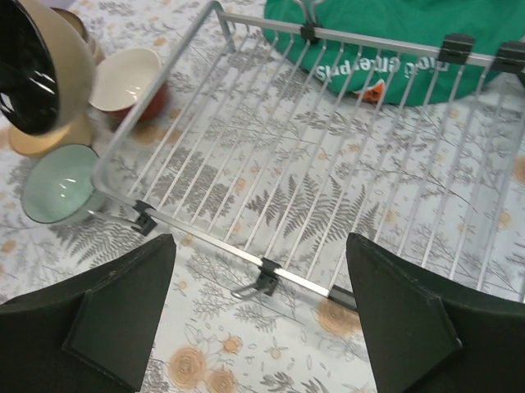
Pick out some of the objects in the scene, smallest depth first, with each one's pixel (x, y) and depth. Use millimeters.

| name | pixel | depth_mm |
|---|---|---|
| green fabric bag | [492, 23] | 373 |
| metal wire rack | [261, 163] | 423 |

